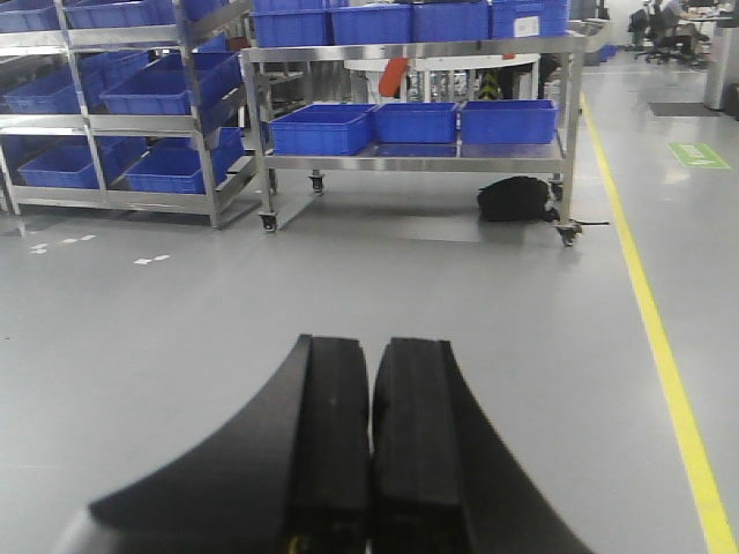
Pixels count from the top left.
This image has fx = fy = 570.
[INFO] distance the spot at (685, 410) to the spot at (709, 417) (m): 0.06
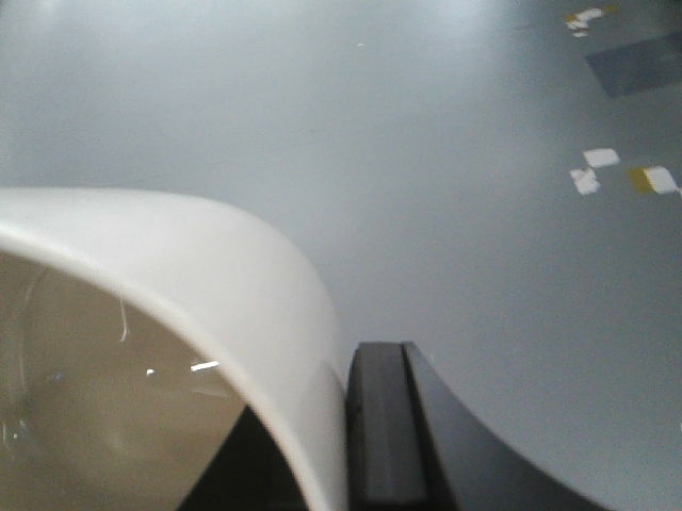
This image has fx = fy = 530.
[INFO] distance the spot at (278, 266) to the spot at (309, 344) (m): 0.02
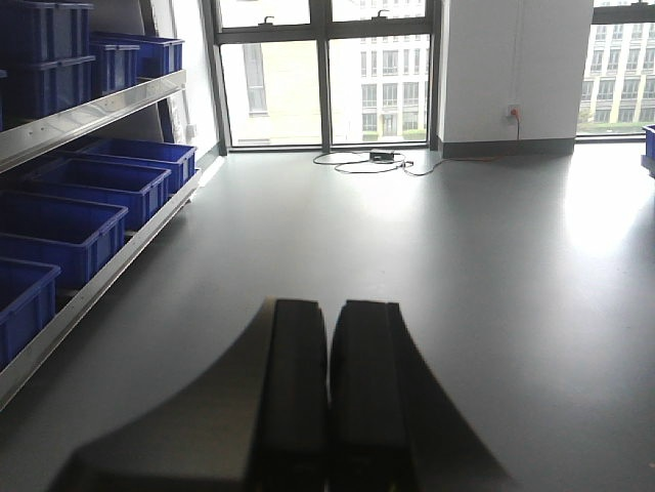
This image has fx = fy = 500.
[INFO] distance the spot at (465, 179) to the spot at (386, 158) (m): 0.65
